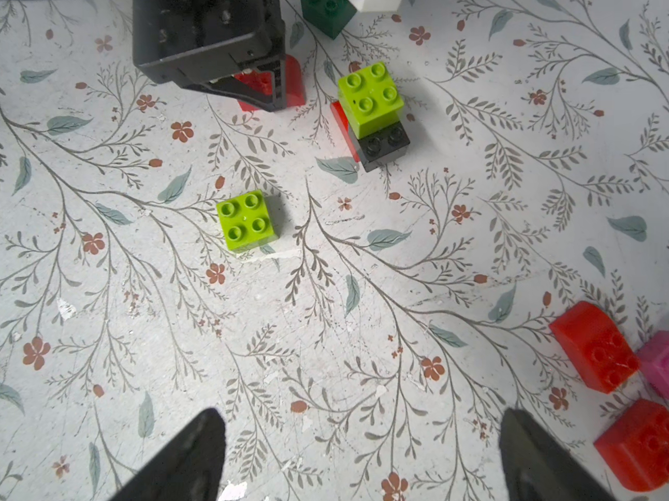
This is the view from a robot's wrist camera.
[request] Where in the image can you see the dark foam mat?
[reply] Dark foam mat not found
[request] Where in the image can you see the loose lime brick?
[reply] (247, 221)
